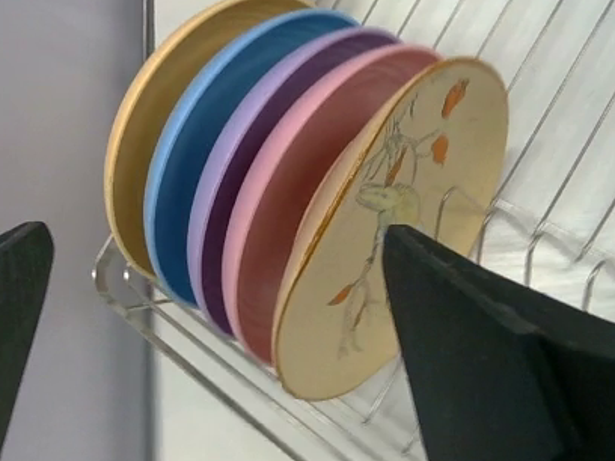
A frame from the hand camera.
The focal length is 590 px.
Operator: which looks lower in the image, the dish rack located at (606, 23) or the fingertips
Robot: the fingertips
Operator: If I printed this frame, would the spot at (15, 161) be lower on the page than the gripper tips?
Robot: no
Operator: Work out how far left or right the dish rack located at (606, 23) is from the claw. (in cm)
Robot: right by 25.9 cm
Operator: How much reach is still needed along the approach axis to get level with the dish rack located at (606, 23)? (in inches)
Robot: ~10.0 in
